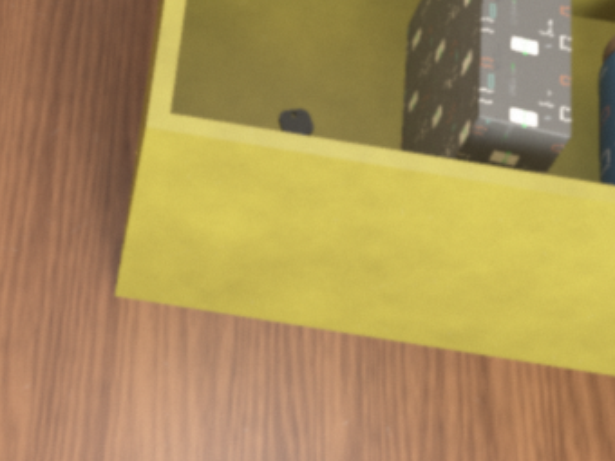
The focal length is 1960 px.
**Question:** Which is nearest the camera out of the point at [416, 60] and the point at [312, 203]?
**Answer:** point at [312, 203]

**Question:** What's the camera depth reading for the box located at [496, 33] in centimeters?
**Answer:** 115.6

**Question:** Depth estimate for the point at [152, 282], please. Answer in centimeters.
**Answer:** 118.3

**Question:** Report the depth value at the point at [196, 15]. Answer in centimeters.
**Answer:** 133.3

